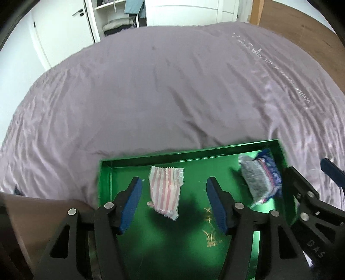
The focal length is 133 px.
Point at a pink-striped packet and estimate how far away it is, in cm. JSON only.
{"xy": [165, 190], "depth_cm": 16.5}
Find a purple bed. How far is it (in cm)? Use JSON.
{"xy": [161, 93], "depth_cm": 25.3}
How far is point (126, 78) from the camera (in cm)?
28.5
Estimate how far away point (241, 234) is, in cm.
5.0
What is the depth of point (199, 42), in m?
0.399
